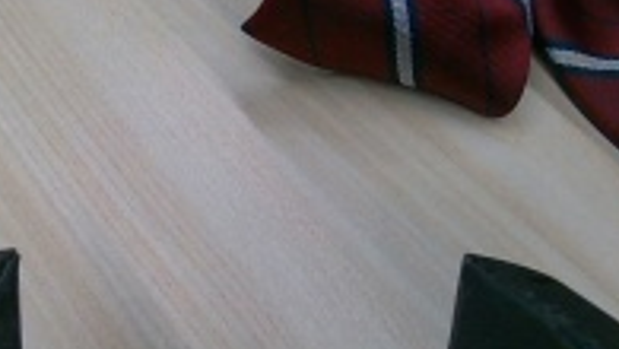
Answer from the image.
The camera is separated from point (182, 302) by 14.7 cm.
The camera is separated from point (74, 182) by 15.6 cm.
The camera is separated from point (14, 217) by 14.9 cm.
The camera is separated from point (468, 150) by 17.8 cm.
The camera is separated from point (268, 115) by 17.3 cm.
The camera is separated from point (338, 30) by 16.2 cm.
